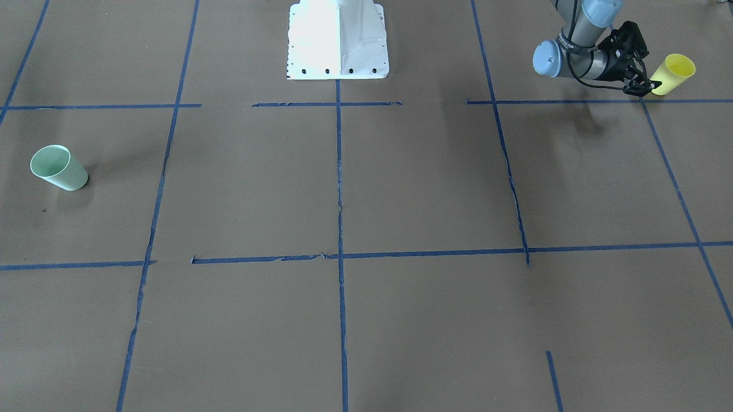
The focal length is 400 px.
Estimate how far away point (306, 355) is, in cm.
75.5
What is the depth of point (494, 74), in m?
1.07
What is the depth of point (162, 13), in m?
1.10
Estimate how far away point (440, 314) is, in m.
0.80
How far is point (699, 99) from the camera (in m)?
1.06
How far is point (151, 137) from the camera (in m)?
0.94
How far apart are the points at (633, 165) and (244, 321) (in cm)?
96.7
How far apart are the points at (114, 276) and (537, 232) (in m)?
0.90
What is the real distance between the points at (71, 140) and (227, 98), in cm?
36.4
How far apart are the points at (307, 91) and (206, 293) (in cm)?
54.5
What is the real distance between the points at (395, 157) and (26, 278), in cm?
80.5
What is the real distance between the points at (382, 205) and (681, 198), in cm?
70.7
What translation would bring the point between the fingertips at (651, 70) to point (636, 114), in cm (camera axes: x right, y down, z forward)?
-0.4, 9.8, 5.0
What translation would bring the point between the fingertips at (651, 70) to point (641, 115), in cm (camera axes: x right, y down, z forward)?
0.9, 10.1, 4.9
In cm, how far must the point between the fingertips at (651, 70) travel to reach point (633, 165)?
24.1
